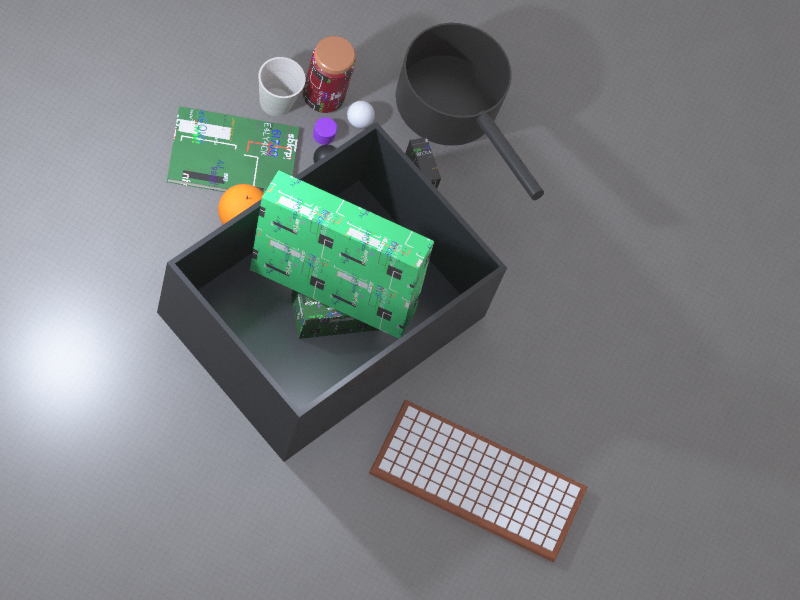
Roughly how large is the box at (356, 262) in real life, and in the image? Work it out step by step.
Physical size ≈ 25.6 cm
Edge pixels: (259, 218), (420, 291)
Apparent size = √((420 − 259)² + (291 − 218)²) = 177 px
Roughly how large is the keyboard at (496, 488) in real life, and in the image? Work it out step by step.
Physical size ≈ 29.9 cm
Edge pixels: (387, 436), (570, 524)
Apparent size = √((570 − 387)² + (524 − 436)²) = 203 px
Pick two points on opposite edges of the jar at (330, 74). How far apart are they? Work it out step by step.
Physical size ≈ 6.4 cm
Edge pixels: (309, 68), (349, 80)
Apparent size = √((349 − 309)² + (80 − 68)²) = 42 px
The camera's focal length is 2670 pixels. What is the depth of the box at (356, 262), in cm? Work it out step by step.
Depth = focal length × physical size / apparent size = 2670 × 25.6 / 177 = 386.2 cm
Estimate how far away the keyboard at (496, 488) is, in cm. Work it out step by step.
Depth = focal length × physical size / apparent size = 2670 × 29.9 / 203 = 393.3 cm
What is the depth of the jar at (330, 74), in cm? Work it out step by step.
Depth = focal length × physical size / apparent size = 2670 × 6.4 / 42 = 406.9 cm
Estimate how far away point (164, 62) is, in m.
4.171
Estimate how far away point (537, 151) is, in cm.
421.5
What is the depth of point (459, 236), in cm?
397.0
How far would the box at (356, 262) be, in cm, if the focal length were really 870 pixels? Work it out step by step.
Depth = focal length × physical size / apparent size = 870 × 25.6 / 177 = 125.8 cm
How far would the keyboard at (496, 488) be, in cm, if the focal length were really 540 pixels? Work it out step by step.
Depth = focal length × physical size / apparent size = 540 × 29.9 / 203 = 79.5 cm
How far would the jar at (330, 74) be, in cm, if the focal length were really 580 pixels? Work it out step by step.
Depth = focal length × physical size / apparent size = 580 × 6.4 / 42 = 88.4 cm
